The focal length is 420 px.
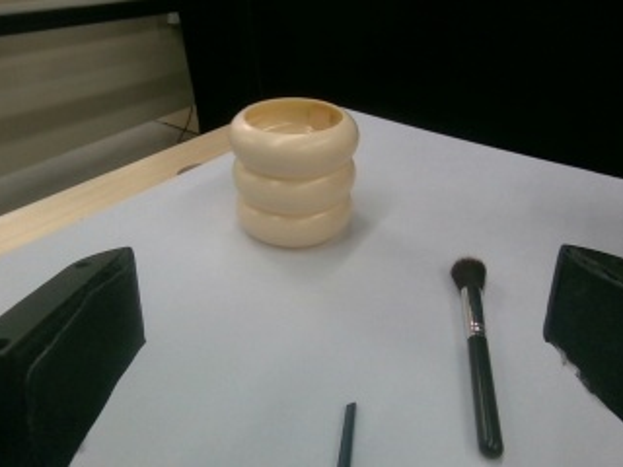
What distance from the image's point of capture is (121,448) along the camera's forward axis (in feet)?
0.69

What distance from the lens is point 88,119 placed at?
4.782 ft

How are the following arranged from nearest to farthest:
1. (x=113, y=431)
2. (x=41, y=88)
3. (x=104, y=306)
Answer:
(x=104, y=306)
(x=113, y=431)
(x=41, y=88)

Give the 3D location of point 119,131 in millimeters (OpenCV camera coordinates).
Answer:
(-723, -385, 1567)

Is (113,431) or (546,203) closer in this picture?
(113,431)

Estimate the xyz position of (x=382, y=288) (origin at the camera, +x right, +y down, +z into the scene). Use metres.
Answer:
(0.053, 0.041, 0.315)

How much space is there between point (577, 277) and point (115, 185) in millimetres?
478

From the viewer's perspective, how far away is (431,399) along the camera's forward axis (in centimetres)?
24.1

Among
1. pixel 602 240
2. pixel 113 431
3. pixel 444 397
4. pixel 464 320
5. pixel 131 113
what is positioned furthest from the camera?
pixel 131 113

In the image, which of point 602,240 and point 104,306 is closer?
point 104,306

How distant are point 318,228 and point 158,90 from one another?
5.078ft

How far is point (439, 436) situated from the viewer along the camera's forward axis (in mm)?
223

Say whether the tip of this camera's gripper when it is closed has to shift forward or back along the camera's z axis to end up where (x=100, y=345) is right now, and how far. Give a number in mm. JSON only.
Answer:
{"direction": "back", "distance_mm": 45}

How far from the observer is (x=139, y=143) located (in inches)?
65.67

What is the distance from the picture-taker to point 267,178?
316 millimetres

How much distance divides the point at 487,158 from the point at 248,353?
0.38 m

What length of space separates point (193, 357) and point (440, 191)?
0.29 metres

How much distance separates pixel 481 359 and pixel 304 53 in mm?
1020

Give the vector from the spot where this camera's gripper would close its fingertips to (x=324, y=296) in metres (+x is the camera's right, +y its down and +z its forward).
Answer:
(0.003, 0.038, 0.192)

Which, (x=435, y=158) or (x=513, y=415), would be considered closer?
(x=513, y=415)

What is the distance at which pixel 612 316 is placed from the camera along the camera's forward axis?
7.6 centimetres

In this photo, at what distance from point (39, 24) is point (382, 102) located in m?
0.79

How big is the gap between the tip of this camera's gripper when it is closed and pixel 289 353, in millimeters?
166

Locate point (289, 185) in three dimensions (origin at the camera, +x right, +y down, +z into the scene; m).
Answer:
(-0.017, -0.035, 0.315)

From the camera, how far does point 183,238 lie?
35.9 centimetres

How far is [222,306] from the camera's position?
29.5cm

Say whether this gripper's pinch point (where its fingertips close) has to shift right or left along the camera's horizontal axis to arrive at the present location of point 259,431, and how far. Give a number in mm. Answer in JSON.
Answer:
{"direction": "left", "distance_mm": 34}
